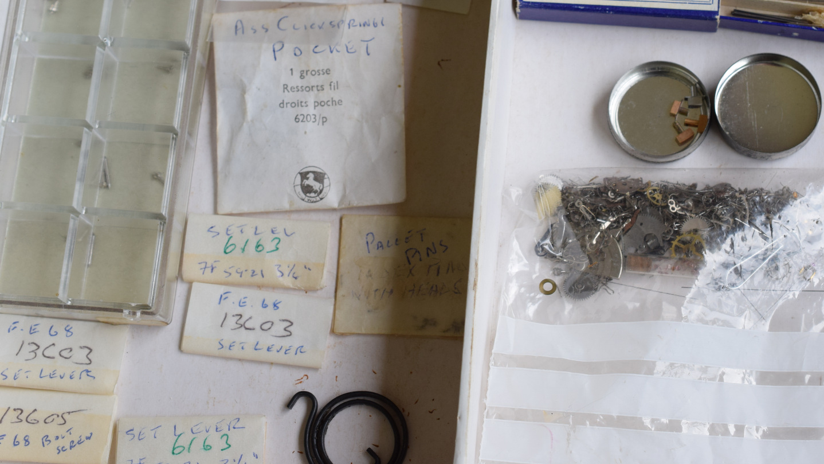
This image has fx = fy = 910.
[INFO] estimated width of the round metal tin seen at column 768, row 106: 0.04 m
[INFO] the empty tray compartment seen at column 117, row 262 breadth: 0.03 m
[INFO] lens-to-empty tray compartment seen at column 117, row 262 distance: 0.30 m
